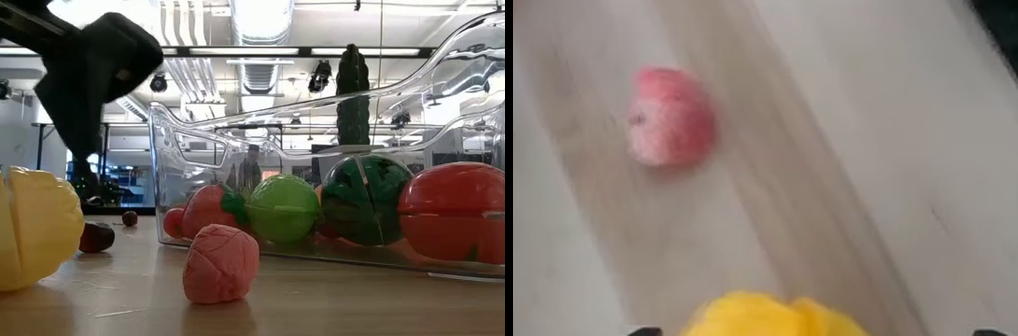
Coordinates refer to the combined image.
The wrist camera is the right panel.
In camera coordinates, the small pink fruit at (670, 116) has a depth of 15.6cm.
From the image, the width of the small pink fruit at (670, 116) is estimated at 2.4cm.
